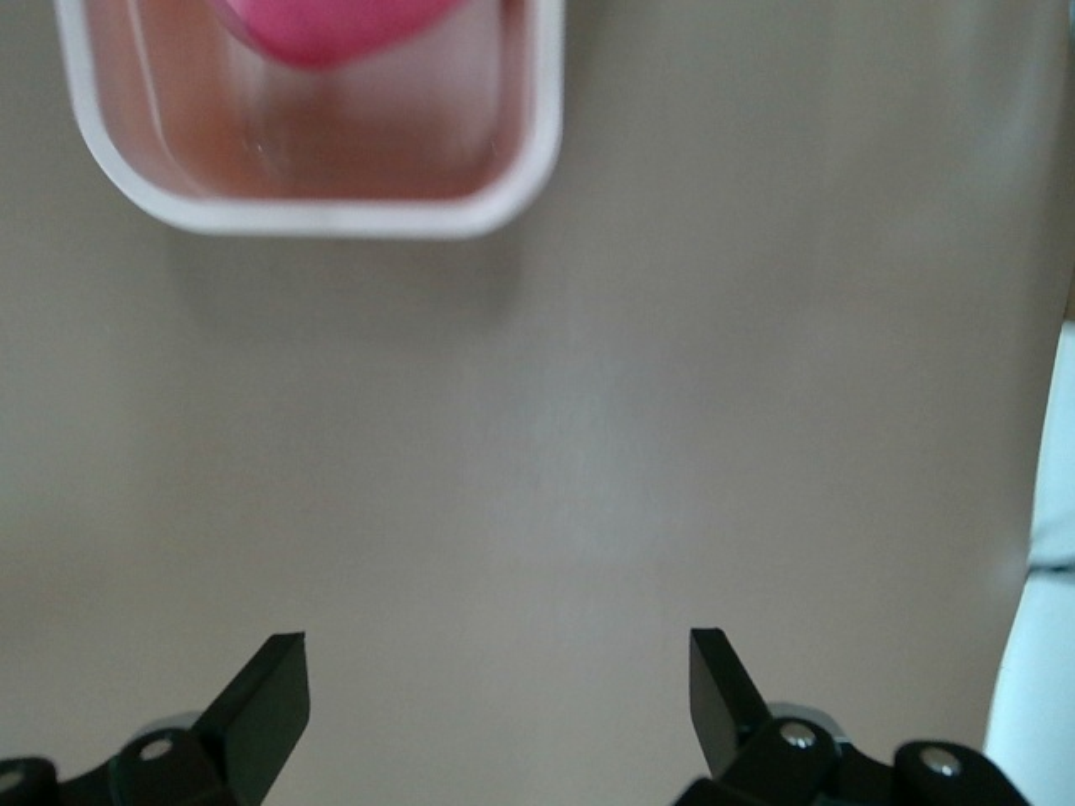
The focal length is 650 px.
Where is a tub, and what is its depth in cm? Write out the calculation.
Pixel: (422, 209)
Edge pixels: (76, 120), (563, 120)
Span in pixels = 563 - 76 = 487 px
Real span ~ 23.7 cm
Distance from the camera = focal length * real span / span in pixels = 650 * 23.7 / 487 = 31.6 cm
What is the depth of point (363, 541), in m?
0.511
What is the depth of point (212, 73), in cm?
42.6
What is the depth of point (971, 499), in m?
0.532
